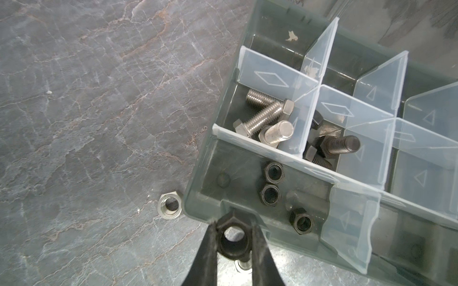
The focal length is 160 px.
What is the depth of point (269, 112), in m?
0.15
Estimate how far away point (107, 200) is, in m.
0.16
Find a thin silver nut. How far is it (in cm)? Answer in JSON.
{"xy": [274, 172], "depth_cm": 17.1}
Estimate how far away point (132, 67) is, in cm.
17.6
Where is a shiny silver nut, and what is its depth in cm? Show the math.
Location: (301, 221)
Opposite edges: (293, 227), (308, 214)
Size in pixels = √((308 − 293)² + (227 − 214)²) = 20 px
True size ≈ 1.9 cm
Depth = focal length × true size / size in pixels = 160 × 1.9 / 20 = 15.2 cm
